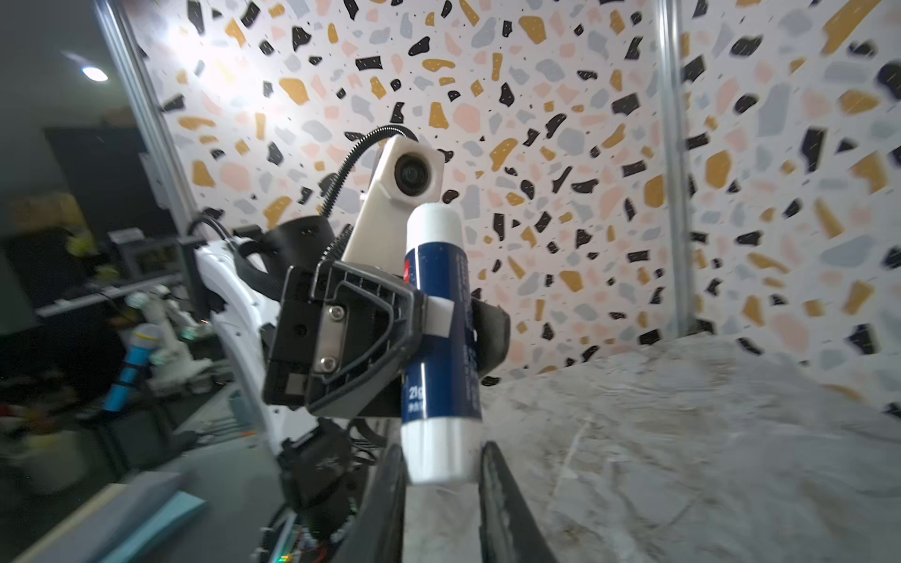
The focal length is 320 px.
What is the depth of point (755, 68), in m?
0.515
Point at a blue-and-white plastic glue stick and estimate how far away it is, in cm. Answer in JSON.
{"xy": [442, 409], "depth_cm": 9.0}
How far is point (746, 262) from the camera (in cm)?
59.5
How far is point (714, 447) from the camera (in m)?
0.436
